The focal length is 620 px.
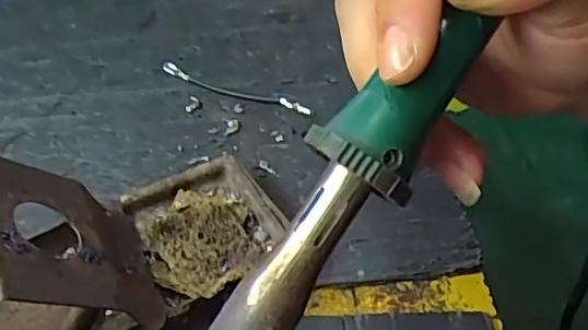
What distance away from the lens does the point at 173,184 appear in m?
0.306

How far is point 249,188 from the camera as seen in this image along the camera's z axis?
306 mm

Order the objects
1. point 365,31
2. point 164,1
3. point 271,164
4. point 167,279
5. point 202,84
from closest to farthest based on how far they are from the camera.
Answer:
point 365,31
point 167,279
point 271,164
point 202,84
point 164,1

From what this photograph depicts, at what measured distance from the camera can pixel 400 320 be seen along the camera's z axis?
26.9 cm

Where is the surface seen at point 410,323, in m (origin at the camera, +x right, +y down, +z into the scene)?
(0.050, 0.069, 0.268)

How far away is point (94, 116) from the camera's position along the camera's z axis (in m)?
0.367

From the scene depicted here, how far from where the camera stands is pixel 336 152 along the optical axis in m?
0.161

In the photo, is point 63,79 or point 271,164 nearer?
point 271,164

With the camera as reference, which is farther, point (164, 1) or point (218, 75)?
point (164, 1)

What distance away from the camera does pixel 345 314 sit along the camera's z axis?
0.276 meters

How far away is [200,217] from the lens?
0.283m

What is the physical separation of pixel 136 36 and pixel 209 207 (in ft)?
0.575

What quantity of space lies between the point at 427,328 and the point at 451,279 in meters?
0.031

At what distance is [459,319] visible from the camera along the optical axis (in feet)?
0.877

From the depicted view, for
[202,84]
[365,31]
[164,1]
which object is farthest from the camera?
[164,1]

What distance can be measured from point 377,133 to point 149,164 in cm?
20.9

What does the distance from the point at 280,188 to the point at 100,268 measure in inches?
4.83

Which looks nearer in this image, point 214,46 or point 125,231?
point 125,231

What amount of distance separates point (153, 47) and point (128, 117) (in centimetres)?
6.2

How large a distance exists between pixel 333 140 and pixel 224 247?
0.131 metres

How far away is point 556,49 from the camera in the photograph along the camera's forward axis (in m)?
0.183

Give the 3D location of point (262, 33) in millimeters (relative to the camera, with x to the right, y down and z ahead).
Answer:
(-21, -87, 408)

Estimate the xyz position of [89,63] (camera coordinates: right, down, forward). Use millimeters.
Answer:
(-131, -65, 397)
